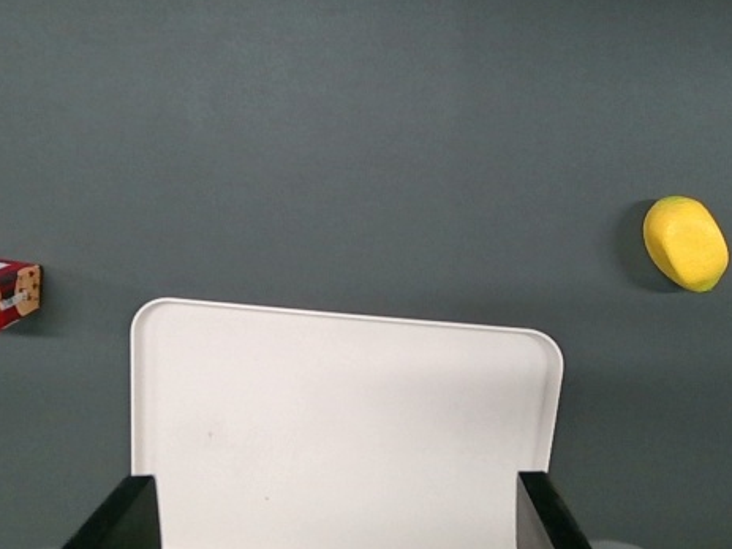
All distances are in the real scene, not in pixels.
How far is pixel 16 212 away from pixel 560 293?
0.469 m

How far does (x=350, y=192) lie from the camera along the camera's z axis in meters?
0.509

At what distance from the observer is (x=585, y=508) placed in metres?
0.553

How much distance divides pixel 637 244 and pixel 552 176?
93 millimetres

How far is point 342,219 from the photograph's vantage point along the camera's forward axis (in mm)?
513

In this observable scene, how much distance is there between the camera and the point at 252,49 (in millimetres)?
491

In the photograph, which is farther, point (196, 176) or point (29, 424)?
point (29, 424)

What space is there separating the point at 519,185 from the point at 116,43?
34.5 centimetres

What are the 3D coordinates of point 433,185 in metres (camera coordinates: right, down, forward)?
(0.056, -0.073, 0.504)

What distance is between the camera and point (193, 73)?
49.7 cm

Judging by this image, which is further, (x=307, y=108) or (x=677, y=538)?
(x=677, y=538)

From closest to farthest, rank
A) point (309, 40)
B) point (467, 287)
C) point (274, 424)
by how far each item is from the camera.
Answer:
point (309, 40), point (467, 287), point (274, 424)

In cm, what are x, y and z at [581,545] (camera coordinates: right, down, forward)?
(4.0, 5.1, 11.3)

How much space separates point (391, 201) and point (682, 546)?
1.364 ft

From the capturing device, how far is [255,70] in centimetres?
49.4

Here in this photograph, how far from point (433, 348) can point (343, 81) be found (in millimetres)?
235

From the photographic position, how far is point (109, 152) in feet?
1.682

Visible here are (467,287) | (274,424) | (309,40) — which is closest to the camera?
(309,40)

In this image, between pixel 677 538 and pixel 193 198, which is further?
pixel 677 538

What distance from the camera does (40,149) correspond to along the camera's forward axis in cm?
51.5

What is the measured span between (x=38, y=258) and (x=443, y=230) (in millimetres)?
350

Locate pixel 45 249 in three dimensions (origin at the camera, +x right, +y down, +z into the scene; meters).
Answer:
(-0.277, -0.022, 0.532)

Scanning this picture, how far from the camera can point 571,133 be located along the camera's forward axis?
49.1cm
